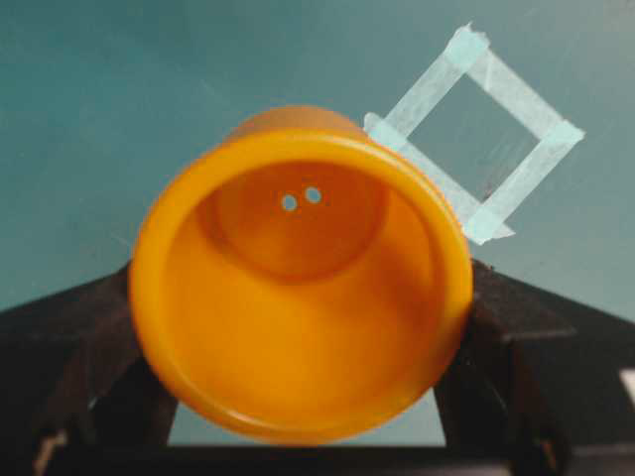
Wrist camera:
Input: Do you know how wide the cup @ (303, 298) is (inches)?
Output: 2.3
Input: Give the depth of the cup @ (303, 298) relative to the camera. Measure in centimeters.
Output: 15.6
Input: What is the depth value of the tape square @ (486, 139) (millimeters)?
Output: 249
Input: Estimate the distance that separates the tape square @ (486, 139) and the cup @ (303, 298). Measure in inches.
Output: 5.1
